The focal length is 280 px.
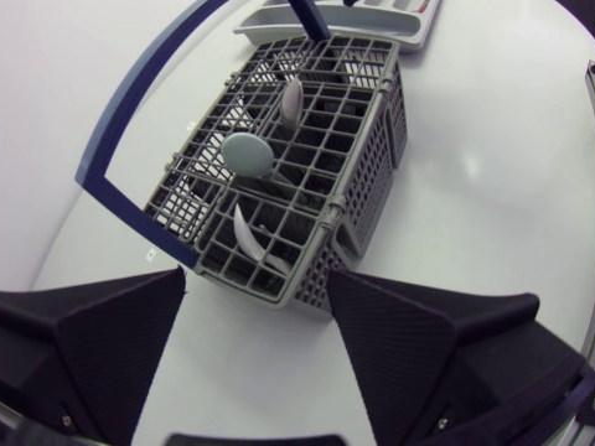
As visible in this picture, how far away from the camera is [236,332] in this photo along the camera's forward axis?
10.37 inches

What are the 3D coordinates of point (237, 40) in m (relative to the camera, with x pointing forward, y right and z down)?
(0.534, -0.125, -0.418)

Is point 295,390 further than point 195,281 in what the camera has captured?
No

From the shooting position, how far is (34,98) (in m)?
0.351

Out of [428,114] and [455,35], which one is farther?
[455,35]

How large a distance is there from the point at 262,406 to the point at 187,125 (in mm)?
445

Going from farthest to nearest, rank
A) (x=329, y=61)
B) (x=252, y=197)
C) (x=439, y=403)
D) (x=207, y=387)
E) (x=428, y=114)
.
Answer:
(x=428, y=114) > (x=207, y=387) > (x=329, y=61) > (x=252, y=197) > (x=439, y=403)

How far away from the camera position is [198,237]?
169mm

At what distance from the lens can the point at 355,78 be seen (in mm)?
183

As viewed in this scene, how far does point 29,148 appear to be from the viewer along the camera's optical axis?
0.383 m

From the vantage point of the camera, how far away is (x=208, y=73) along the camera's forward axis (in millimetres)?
510

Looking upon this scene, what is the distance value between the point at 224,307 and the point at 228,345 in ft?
0.132

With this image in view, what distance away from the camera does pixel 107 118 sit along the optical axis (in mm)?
96

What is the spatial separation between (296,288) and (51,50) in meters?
0.679

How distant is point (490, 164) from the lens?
23.6 cm

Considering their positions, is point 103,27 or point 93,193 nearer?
point 93,193

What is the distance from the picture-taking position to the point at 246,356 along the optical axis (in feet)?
0.817

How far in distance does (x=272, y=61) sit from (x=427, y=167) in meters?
0.184

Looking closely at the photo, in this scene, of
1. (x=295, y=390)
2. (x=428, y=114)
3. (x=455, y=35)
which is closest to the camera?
(x=295, y=390)

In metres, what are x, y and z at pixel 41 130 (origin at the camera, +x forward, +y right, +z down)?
(0.395, -0.549, -0.195)

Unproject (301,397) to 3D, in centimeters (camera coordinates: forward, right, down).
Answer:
(21.6, 0.9, 15.4)

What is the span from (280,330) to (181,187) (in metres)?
0.155

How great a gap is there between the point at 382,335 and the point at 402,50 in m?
0.393
